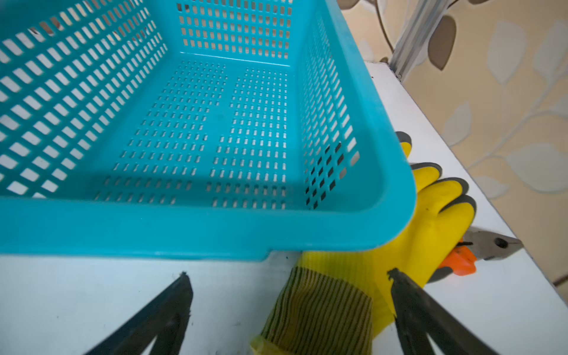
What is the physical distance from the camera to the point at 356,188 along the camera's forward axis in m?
0.111

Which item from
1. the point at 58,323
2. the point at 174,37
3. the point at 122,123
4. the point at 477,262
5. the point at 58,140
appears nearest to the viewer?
the point at 58,323

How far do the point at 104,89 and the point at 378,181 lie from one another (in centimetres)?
26.7

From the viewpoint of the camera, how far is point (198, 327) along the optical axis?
133 mm

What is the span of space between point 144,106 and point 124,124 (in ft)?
0.110

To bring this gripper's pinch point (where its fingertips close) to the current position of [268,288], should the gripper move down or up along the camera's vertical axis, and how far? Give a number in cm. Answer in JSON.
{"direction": "down", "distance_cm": 3.1}

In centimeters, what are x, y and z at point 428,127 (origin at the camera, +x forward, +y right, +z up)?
(32.0, 22.4, 7.0)

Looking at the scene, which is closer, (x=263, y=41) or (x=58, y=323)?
(x=58, y=323)

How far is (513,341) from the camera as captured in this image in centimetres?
15.2

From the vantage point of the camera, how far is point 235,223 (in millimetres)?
71

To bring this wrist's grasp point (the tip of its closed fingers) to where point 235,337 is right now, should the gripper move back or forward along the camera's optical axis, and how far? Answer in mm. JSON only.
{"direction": "forward", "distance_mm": 37}

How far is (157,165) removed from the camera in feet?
0.648

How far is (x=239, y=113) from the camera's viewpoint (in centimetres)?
25.6

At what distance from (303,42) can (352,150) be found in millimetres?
248

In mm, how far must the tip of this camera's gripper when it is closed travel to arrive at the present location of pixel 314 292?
34

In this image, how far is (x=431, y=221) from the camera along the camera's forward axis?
0.169 metres

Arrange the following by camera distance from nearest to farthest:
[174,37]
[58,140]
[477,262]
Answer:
[58,140]
[477,262]
[174,37]

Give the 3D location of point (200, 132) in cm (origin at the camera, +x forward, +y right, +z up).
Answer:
(23.0, -10.2, 4.5)

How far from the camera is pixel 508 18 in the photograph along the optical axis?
9.62 inches

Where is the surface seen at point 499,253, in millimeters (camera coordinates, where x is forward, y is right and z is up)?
(175, 186, -65)

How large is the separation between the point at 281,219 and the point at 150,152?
19.4 cm

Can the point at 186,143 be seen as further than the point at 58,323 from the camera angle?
Yes

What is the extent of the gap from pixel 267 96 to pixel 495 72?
11.91 inches

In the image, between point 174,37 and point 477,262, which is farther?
point 174,37

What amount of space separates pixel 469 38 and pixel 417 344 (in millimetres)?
390

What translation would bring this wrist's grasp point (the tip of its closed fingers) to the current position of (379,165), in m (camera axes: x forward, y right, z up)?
(0.000, 0.043, 0.055)

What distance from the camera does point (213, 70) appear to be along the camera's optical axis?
11.96 inches
